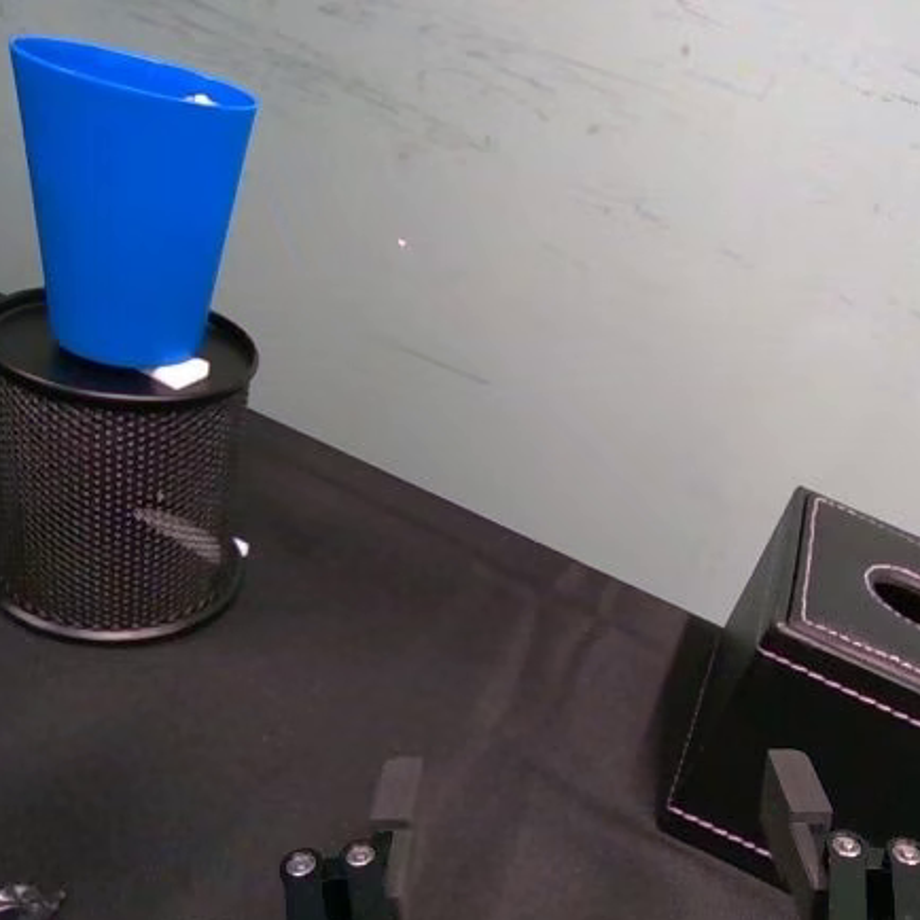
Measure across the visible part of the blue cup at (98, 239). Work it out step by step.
Physical span ≈ 9.4 cm
Edges: (74, 354), (138, 56)
Span in pixels = √((138 - 74)² + (354 - 56)²) = 305 px
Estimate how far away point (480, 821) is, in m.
0.272
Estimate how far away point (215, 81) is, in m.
0.256
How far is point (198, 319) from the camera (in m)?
0.261
